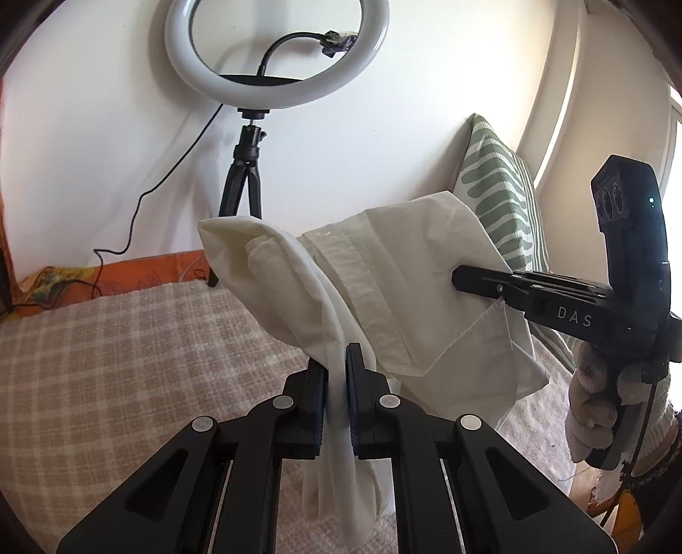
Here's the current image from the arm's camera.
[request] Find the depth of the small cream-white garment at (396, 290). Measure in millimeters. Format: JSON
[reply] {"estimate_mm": 171}
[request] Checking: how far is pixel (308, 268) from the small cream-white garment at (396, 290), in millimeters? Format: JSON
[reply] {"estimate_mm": 77}
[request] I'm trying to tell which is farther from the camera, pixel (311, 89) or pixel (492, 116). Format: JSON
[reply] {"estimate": "pixel (492, 116)"}
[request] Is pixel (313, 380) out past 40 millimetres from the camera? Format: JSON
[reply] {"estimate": true}
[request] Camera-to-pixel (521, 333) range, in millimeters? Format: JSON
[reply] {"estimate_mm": 150}
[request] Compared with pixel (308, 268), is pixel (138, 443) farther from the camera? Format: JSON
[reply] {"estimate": true}
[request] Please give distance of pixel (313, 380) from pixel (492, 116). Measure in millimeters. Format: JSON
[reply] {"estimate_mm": 888}
